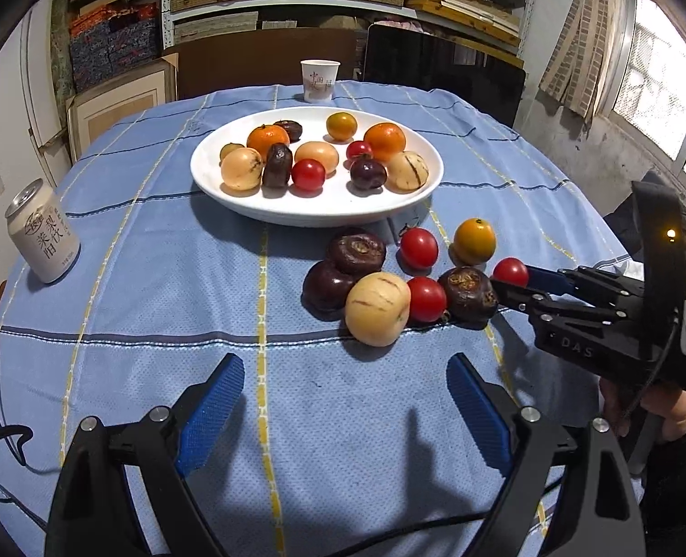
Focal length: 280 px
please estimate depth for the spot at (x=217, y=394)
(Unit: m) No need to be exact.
0.09 meters.
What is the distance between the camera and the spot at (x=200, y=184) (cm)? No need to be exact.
19 centimeters.
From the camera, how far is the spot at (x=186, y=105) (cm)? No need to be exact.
45 centimeters.
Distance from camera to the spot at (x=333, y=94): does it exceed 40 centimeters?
Yep.
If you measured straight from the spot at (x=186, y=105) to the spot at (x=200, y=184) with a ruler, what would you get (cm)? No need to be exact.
45 centimeters.
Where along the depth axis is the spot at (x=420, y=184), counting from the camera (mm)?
245 millimeters.
